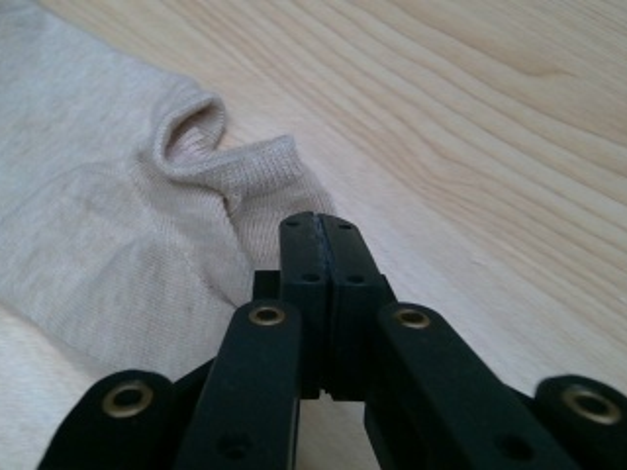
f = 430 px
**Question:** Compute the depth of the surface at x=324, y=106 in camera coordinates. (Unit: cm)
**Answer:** ~14.1 centimetres

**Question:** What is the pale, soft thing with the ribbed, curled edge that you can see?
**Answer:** It looks like a beige knitted sock.

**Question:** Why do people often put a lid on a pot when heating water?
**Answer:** A lid keeps heat in, so the water boils sooner.

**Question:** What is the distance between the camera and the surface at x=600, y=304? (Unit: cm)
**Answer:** ~12.2 centimetres

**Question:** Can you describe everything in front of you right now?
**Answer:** My black gripper is in the foreground with its two fingers closed together, and brass-coloured rings show at its joints. Beyond it, a pale beige knitted item that looks like a sock lies on the left, with its ribbed edge folded over. It rests on a light surface with a wood-grain pattern.

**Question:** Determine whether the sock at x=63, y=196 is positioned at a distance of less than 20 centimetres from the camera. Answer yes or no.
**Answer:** Yes

